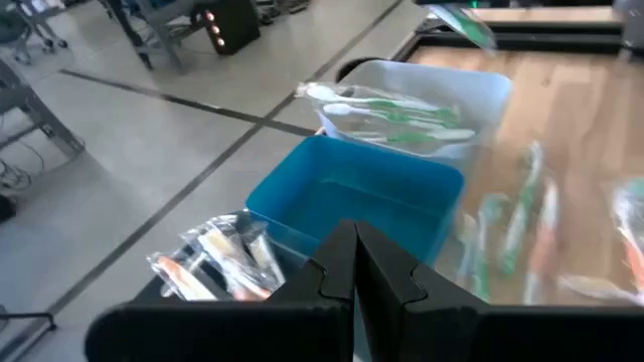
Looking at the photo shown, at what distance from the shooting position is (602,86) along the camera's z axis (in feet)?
1.446

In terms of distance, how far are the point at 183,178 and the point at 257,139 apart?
505mm

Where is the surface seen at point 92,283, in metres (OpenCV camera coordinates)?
(-1.082, 0.464, 1.506)

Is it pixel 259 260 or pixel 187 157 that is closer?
pixel 259 260

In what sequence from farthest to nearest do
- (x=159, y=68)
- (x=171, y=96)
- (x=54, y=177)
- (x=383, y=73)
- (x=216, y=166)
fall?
1. (x=159, y=68)
2. (x=171, y=96)
3. (x=54, y=177)
4. (x=216, y=166)
5. (x=383, y=73)

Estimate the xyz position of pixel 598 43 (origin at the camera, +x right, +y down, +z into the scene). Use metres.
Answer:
(0.417, -0.213, 0.490)

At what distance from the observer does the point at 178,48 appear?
12.034 feet

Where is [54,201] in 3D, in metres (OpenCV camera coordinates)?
(-1.715, 0.114, 2.056)

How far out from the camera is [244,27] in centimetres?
327.3

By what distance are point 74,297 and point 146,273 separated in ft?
1.092

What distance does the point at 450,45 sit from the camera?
60.9 cm

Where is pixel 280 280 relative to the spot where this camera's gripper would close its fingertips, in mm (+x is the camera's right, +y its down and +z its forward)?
(-47, 63, 169)

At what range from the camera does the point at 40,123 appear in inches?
93.83

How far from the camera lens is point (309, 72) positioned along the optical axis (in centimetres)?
261.0

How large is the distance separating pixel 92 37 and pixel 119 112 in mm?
2777

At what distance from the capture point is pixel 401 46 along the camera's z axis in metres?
0.614

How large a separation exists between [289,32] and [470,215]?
345.1cm

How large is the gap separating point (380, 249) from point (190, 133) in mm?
2474

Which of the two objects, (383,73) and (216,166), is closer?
(383,73)

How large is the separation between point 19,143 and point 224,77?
177.3 cm

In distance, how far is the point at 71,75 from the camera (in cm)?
378.5

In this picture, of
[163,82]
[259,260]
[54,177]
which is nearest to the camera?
[259,260]

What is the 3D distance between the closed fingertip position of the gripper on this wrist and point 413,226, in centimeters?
25.2

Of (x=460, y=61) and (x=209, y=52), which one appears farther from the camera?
(x=209, y=52)

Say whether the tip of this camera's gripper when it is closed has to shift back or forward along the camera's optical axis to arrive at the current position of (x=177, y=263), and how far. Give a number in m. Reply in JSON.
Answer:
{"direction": "forward", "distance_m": 0.157}

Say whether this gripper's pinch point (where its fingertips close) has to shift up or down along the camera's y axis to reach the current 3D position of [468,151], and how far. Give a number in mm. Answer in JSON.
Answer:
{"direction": "up", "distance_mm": 50}

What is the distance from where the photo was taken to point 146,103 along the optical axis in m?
2.856
